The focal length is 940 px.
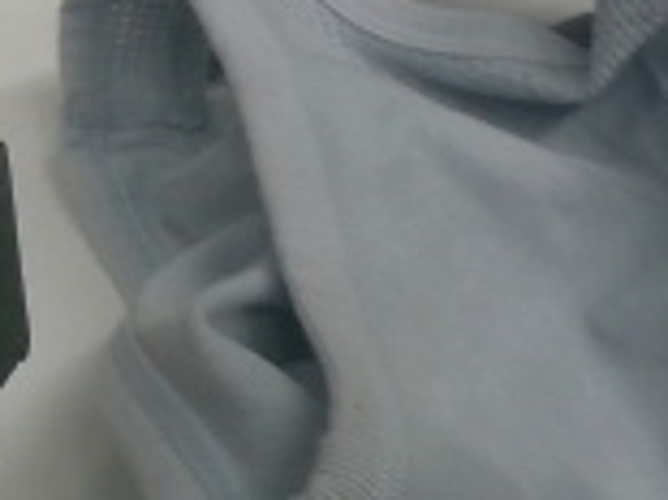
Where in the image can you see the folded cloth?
(467, 286)

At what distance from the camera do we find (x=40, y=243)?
248 mm

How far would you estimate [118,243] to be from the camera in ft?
0.815

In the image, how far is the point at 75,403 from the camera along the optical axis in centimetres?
22.2

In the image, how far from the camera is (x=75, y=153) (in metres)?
0.263

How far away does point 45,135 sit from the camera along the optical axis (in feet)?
0.890
